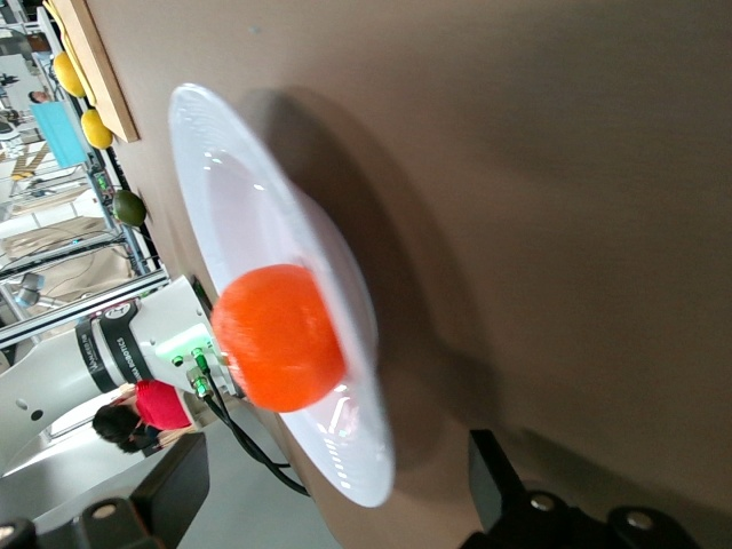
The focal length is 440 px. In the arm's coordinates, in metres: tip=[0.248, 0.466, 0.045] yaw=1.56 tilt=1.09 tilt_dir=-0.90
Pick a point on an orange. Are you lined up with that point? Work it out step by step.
Orange: pixel (270, 320)
Spot straight below the gripper: (429, 382)
Gap right in the picture: about -0.064 m
Gap up in the picture: about 0.005 m
Picture right, in the arm's axes = (cos(yaw), sin(yaw)) = (cos(1.56), sin(1.56)) = (0.011, 1.000)
Picture up, in the arm's axes = (-sin(yaw), cos(yaw)) = (-1.000, 0.011)
Move = gap right * picture right + gap up * picture up = -0.064 * (0.011, 1.000) + 0.005 * (-1.000, 0.011) = (-0.006, -0.064) m
Target = tip + move = (0.248, 0.466) + (-0.006, -0.064) = (0.242, 0.402) m
Length of the move = sqrt((-0.006)^2 + (-0.064)^2) = 0.064 m
Lined up (within 0.02 m)? 0.064 >= 0.02, so no
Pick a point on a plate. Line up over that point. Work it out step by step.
Plate: pixel (253, 220)
Spot straight below the gripper: (429, 382)
Gap right in the picture: about -0.139 m
Gap up in the picture: about 0.009 m
Picture right, in the arm's axes = (cos(yaw), sin(yaw)) = (cos(1.56), sin(1.56)) = (0.011, 1.000)
Picture up, in the arm's axes = (-sin(yaw), cos(yaw)) = (-1.000, 0.011)
Move = gap right * picture right + gap up * picture up = -0.139 * (0.011, 1.000) + 0.009 * (-1.000, 0.011) = (-0.011, -0.139) m
Target = tip + move = (0.248, 0.466) + (-0.011, -0.139) = (0.237, 0.327) m
Length of the move = sqrt((-0.011)^2 + (-0.139)^2) = 0.139 m
Lined up before moving (within 0.02 m)? 0.139 >= 0.02, so no
